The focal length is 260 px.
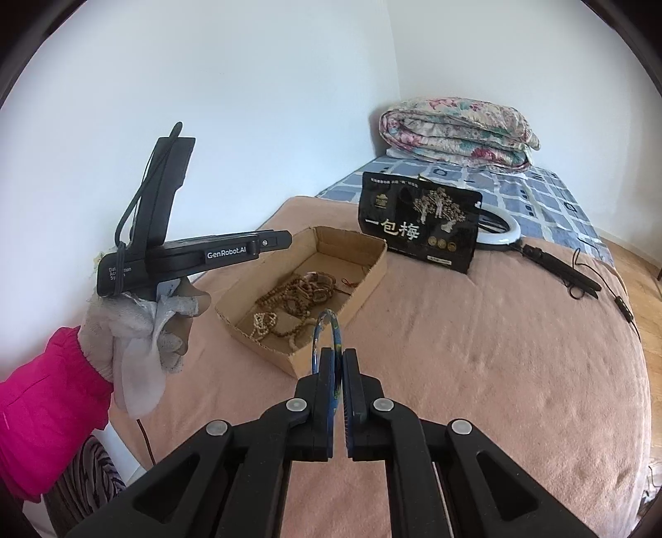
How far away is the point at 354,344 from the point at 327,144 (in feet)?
2.461

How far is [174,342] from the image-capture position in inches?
6.80

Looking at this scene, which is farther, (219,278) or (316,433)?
(219,278)

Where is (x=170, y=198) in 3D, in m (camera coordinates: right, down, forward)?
(-0.108, -0.060, 0.138)

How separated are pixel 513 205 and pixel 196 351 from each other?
3.073 feet

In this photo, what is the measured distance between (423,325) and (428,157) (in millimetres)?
969

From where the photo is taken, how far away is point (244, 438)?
62 millimetres

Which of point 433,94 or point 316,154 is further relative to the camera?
point 433,94

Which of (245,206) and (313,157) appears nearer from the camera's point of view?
(245,206)

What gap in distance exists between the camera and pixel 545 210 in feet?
1.989

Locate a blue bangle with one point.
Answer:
[327,335]

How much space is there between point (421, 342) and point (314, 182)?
26.47 inches

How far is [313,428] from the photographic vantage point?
0.226 ft

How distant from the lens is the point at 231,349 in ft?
1.209

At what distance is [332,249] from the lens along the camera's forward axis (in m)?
0.498

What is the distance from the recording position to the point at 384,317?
37.7 centimetres

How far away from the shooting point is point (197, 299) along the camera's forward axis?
0.598 ft

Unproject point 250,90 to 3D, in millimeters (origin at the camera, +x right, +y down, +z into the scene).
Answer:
(-204, -491, 472)
